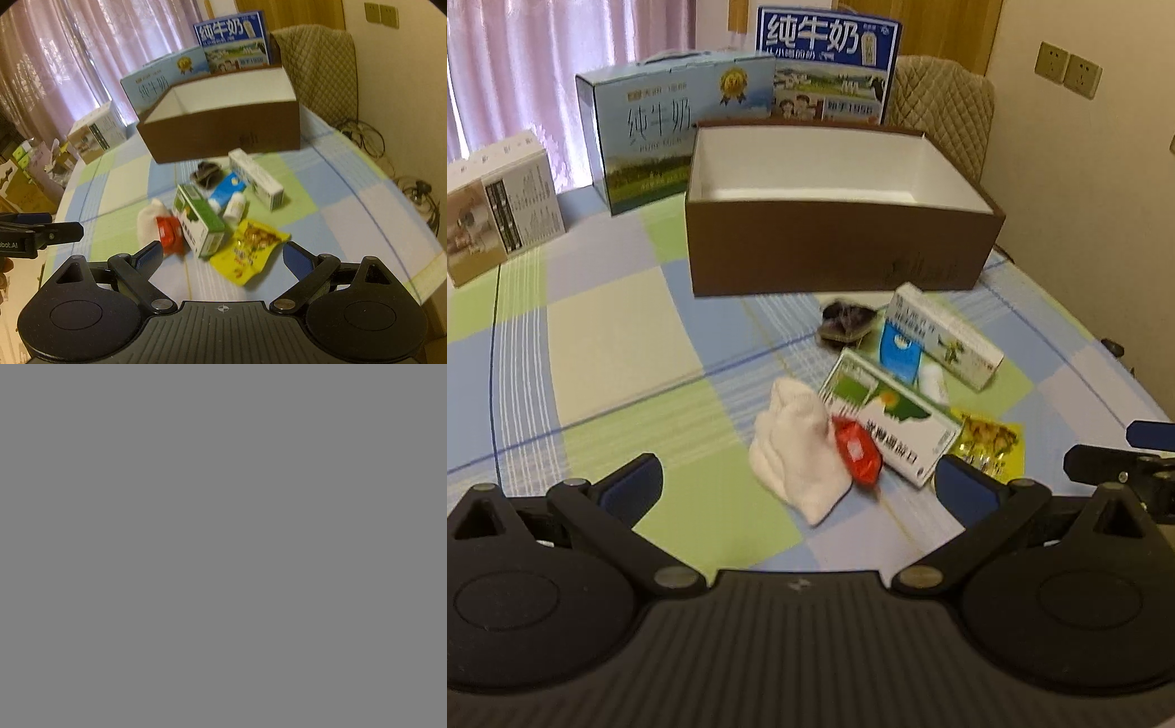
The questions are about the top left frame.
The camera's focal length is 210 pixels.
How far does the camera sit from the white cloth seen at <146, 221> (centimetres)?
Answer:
approximately 32.2 centimetres
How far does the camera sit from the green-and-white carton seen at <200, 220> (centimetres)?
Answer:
approximately 28.5 centimetres
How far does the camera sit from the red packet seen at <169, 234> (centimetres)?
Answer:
approximately 30.0 centimetres
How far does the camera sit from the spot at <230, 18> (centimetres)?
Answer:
approximately 47.6 centimetres
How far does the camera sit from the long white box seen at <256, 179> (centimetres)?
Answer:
approximately 33.1 centimetres
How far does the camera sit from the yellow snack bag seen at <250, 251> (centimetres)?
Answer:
approximately 27.9 centimetres
